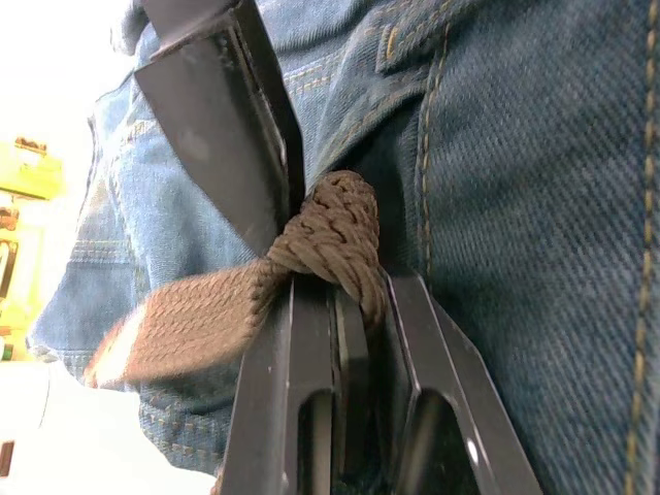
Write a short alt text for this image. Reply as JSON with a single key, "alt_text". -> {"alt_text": "Close-up of a dark gripper at a brown braided strap, with blue denim behind it"}
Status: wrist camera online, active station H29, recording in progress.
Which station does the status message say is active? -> The active station is H29.
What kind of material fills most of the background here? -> Most of the background is blue denim with visible stitching.
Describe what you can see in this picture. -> Dark gripper parts are up close against a brown braided cord or strap, which is bunched up between them. Behind it is rumpled blue denim with stitched seams. To the left is a very bright, washed-out area with some yellow objects.
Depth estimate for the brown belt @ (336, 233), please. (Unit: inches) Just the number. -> 2.9
